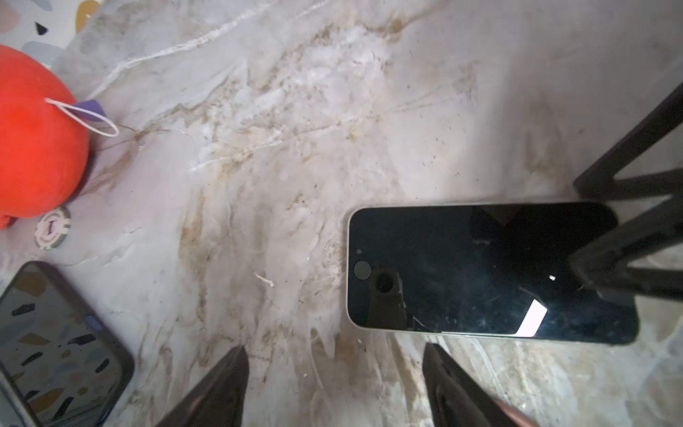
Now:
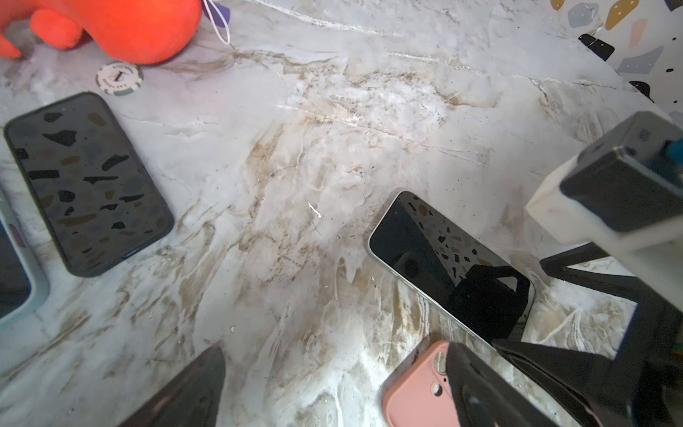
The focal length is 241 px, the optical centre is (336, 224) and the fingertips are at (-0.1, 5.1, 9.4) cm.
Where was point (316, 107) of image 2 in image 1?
[230, 146]
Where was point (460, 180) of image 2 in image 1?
[439, 138]
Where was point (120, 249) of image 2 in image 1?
[93, 418]
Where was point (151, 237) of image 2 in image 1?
[115, 390]
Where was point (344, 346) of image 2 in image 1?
out of view
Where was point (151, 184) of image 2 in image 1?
[100, 330]
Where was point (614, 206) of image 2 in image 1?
out of view
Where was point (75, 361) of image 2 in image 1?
out of view
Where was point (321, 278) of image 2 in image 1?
[296, 365]
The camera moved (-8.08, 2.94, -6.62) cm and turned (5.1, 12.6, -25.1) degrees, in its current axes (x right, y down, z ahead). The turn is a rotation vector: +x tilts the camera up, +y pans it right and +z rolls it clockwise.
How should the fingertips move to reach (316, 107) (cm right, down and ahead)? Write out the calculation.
In image 1: (230, 146)
Lens distortion: small
Without the rotation = (230, 146) rotated by (-5.1, -12.6, 25.1) degrees = (210, 109)
Disparity in x = 210 - 316 = -106 px
Pixels from centre = 210 - 336 = -126 px
Depth = (focal length * move right - pixels from centre * move ahead) / disparity = (241 * (-8.08) - (-126) * (-6.62)) / (-106) = (-1947.28 - 834.12) / (-106) = -2781.4 / (-106) = 26.2 cm
Right of the camera ≈ -2.3 cm
Down from the camera ≈ -11.9 cm
Offset = (right, down, depth) - fingertips = (-2.3, -11.9, 26.2) - (-0.1, 5.1, 9.4) = (-2.2, -17.0, 16.8) cm
If I closed now, would that point be between the fingertips? no
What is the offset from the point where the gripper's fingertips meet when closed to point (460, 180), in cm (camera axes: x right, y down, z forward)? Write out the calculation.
In image 1: (439, 138)
Lens distortion: small
Without the rotation = (439, 138) rotated by (-5.1, -12.6, 25.1) degrees = (400, 202)
Disparity in x = 400 - 460 = -60 px
Pixels from centre = 400 - 336 = 64 px
Depth = (focal length * move right - pixels from centre * move ahead) / disparity = (241 * (-8.08) - 64 * (-6.62)) / (-60) = (-1947.28 - (-423.68)) / (-60) = -1523.6 / (-60) = 25.4 cm
Right of the camera ≈ 13.0 cm
Down from the camera ≈ -4.3 cm
Offset = (right, down, depth) - fingertips = (13.0, -4.3, 25.4) - (-0.1, 5.1, 9.4) = (13.1, -9.4, 16.0) cm
If I closed now, would that point be between the fingertips? no
